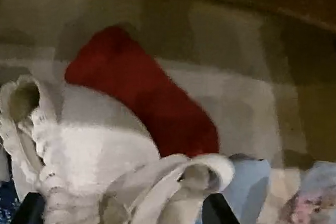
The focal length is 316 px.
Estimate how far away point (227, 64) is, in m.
0.30
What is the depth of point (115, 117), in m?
0.16
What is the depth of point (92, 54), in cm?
23.1
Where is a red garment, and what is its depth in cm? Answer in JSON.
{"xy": [144, 91], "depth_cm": 21.3}
